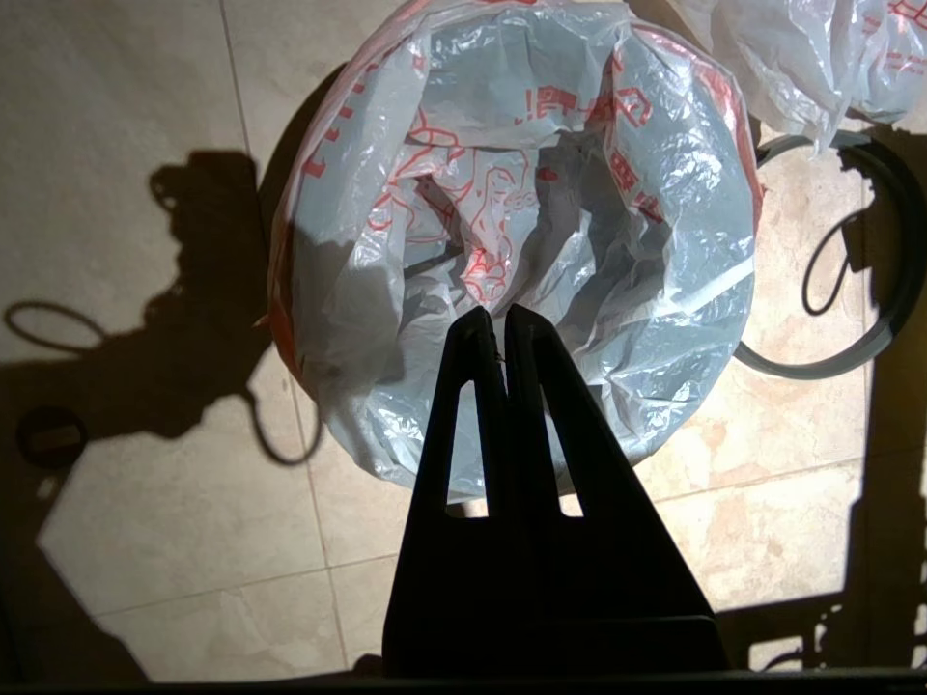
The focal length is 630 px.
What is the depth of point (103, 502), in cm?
59.4
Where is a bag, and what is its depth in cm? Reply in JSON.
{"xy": [526, 165], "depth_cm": 42.7}
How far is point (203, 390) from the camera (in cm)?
58.9
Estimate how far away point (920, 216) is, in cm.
65.9
